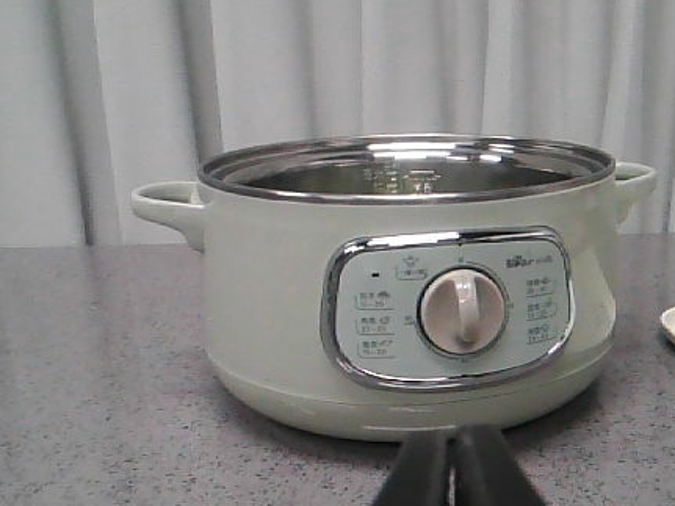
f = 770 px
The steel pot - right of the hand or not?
No.
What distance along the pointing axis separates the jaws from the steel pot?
218 mm.
